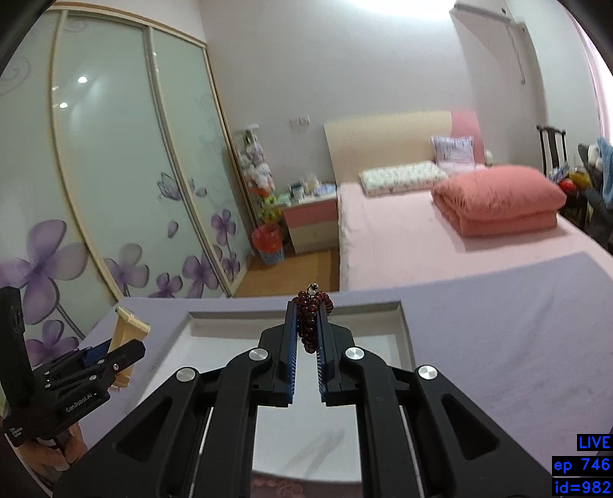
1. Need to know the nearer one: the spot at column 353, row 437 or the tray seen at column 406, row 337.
Closer: the spot at column 353, row 437
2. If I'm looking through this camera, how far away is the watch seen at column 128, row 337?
That's 0.146 metres.
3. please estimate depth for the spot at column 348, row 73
About 1.608 metres.
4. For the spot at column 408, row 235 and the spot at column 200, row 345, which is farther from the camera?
The spot at column 408, row 235 is the more distant one.
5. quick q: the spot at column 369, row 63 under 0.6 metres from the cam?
No.
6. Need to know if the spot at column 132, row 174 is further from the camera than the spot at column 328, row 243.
No.
